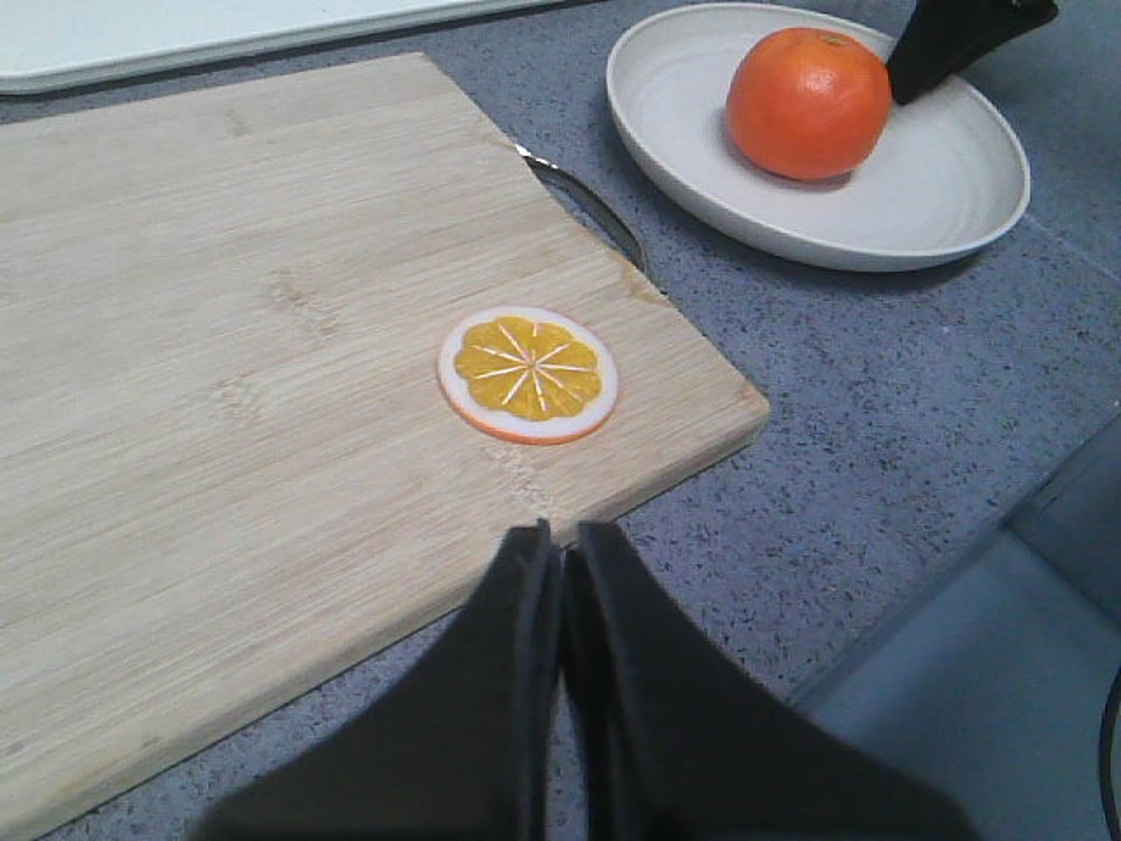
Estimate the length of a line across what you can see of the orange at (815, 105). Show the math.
True size ≈ 6.9 cm
Edge pixels: (733, 82), (885, 125)
Size in the image = √((885 - 733)² + (125 - 82)²) = 158 px
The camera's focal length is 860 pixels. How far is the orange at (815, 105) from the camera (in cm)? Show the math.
Distance = focal length · true size / size in the image = 860 · 6.9 / 158 = 37.6 cm
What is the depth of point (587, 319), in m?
0.301
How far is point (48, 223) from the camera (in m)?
0.288
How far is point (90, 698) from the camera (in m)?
0.195
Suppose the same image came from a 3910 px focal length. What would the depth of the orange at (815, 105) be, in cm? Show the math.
Distance = focal length · true size / size in the image = 3910 · 6.9 / 158 = 170.8 cm
